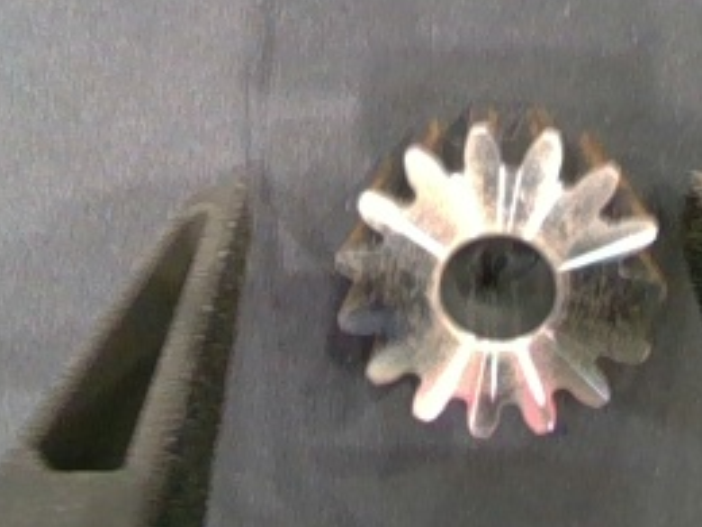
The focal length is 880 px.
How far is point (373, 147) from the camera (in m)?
0.133
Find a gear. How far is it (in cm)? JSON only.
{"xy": [508, 290], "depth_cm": 11.2}
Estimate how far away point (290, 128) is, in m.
0.134
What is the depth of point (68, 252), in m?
0.144
